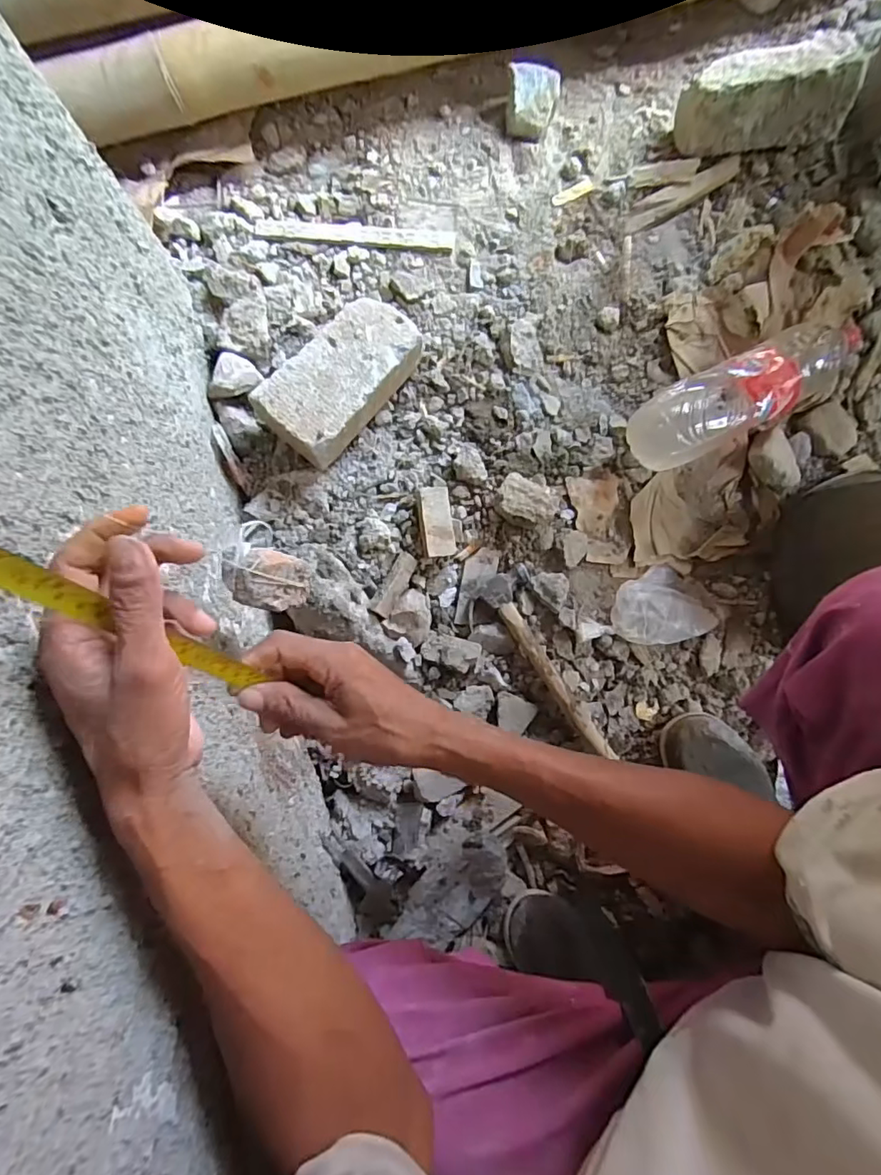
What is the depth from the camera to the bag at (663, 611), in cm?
66.8
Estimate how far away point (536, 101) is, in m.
0.72
